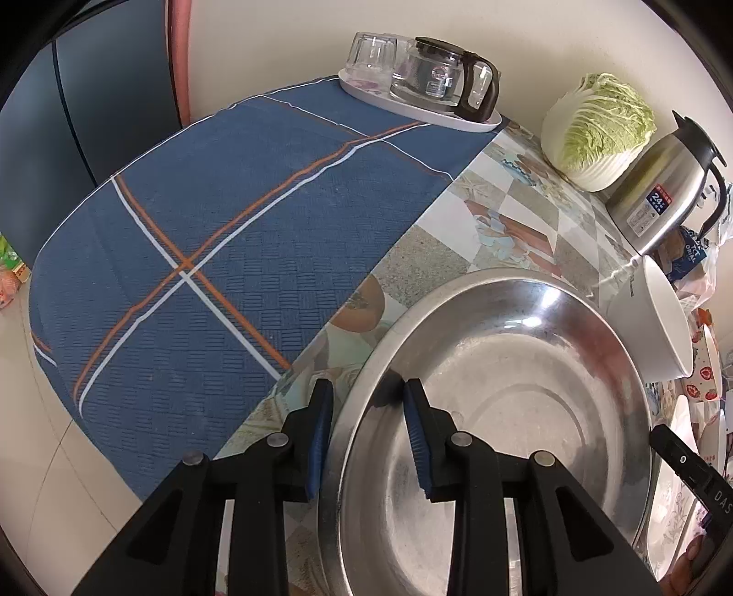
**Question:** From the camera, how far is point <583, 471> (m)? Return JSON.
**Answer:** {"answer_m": 0.123}

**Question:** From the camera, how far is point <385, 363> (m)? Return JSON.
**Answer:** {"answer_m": 0.105}

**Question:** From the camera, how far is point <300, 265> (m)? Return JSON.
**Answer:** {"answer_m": 0.159}

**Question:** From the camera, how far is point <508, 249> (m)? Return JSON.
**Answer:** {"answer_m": 0.198}

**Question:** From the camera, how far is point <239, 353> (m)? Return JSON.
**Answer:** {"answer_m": 0.129}

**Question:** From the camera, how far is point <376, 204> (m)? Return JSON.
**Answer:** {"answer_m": 0.193}

